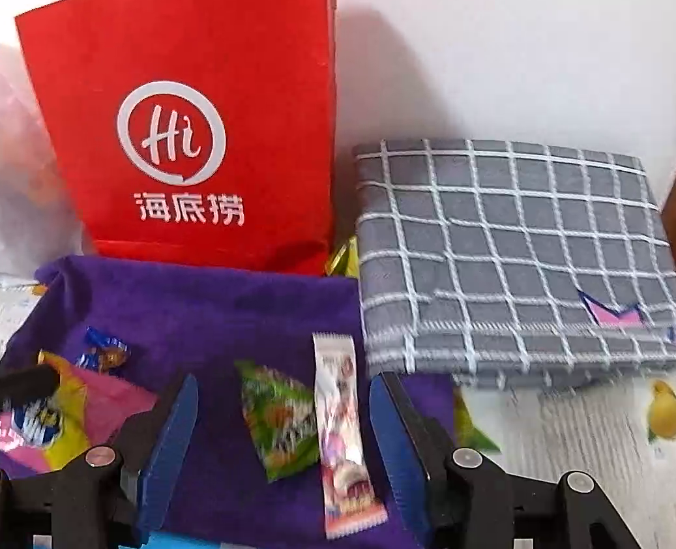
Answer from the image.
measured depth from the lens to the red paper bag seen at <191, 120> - 24.4 centimeters
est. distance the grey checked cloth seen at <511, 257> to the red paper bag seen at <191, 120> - 27.2 centimeters
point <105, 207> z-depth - 30.1 centimeters
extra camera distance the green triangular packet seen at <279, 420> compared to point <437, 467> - 16.1 centimeters
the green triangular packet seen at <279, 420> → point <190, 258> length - 17.5 centimeters
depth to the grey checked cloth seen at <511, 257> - 32.0 centimeters
